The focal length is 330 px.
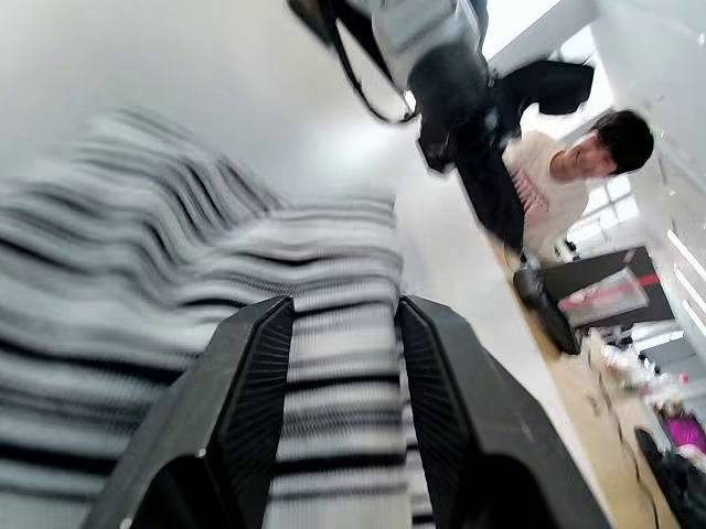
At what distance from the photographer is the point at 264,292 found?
121 millimetres

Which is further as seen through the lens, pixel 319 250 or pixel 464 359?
pixel 319 250

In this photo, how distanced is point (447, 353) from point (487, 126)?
198 mm

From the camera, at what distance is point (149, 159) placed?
5.19 inches

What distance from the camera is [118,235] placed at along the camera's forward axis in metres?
0.106

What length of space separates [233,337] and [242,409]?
0.053ft

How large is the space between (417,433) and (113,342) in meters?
0.079

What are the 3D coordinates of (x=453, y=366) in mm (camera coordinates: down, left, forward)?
(15, -19, 62)

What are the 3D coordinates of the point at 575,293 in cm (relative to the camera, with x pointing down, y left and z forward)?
(2.2, -51.2, 76.2)

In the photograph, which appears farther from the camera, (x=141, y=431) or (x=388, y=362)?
(x=388, y=362)

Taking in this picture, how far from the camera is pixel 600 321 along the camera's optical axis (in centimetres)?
75.0

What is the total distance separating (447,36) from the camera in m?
0.197

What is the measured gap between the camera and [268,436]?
0.072m

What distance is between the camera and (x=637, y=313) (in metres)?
0.749

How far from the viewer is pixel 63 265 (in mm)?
92

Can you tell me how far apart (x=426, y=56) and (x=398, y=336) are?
0.188 meters

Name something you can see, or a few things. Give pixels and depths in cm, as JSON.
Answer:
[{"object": "striped cloth", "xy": [331, 364], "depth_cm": 10.0}]
